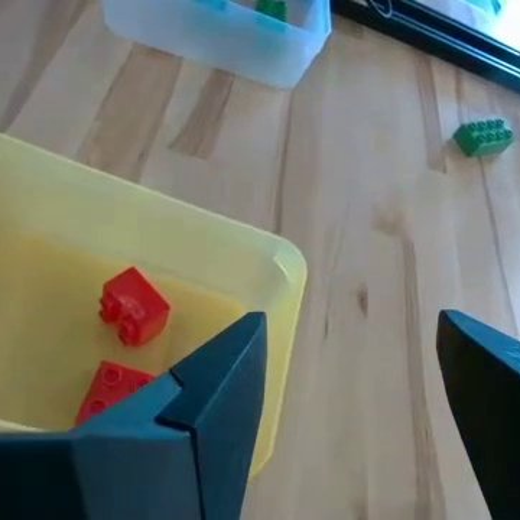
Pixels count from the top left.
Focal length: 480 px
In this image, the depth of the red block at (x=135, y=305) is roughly 246 millimeters.
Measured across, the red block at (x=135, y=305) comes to 38 millimeters.
